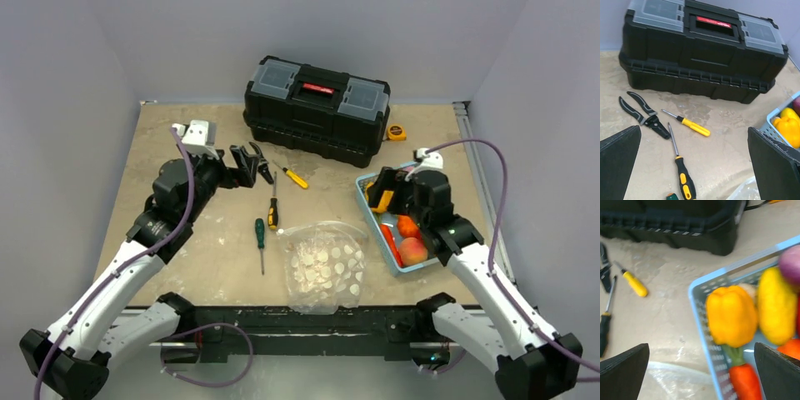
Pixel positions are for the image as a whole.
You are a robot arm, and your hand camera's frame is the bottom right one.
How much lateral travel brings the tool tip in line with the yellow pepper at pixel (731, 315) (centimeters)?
Just about 4.1 cm to the right.
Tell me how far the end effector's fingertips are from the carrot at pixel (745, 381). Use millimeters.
The gap is 151 mm.
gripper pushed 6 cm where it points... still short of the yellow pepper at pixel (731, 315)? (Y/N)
Y.
